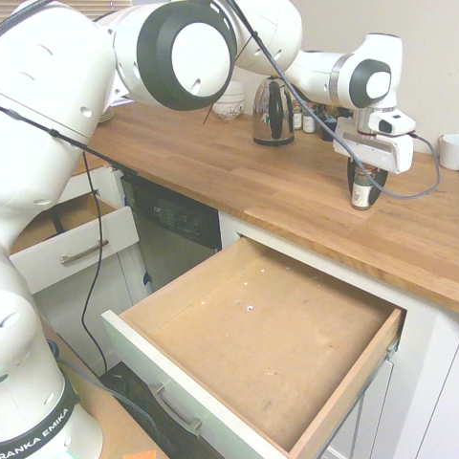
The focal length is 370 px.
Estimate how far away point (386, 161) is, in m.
0.769
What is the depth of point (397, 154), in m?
0.737
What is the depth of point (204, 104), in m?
0.396
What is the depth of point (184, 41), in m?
0.350
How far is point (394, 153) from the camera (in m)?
0.747
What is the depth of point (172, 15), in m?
0.346
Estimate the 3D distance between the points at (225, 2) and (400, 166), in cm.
46.6
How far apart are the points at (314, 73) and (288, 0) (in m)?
0.214
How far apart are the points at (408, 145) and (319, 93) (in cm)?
20.5
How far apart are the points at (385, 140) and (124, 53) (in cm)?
52.9
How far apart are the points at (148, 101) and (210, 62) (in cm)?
10.1
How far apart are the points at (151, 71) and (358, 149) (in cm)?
55.9
